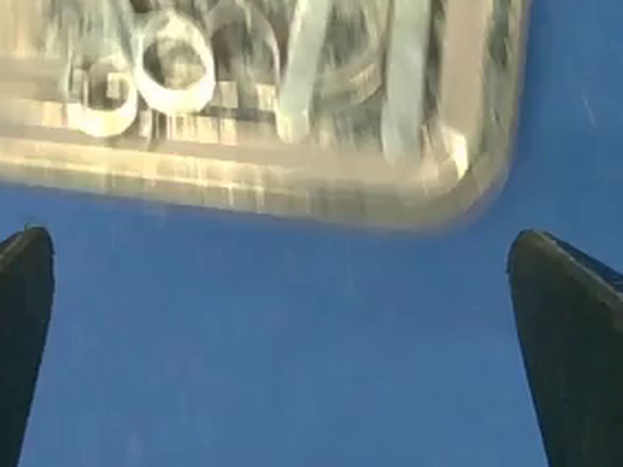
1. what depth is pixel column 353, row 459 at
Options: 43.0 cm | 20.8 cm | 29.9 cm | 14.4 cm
29.9 cm
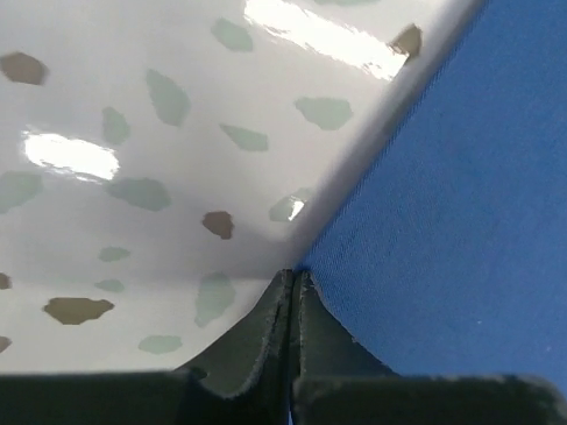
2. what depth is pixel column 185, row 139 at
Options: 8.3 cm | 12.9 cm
12.9 cm
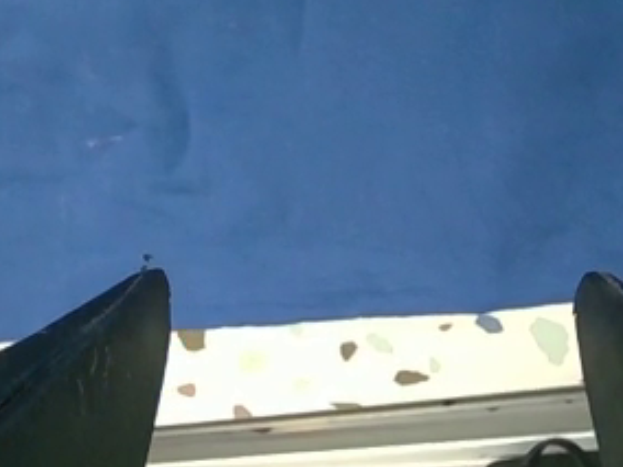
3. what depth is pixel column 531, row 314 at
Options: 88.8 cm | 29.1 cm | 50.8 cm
29.1 cm
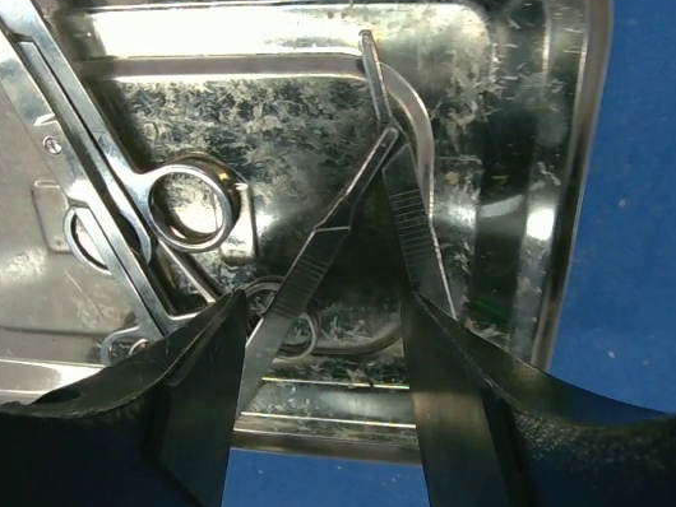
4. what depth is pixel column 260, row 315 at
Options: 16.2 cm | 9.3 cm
16.2 cm
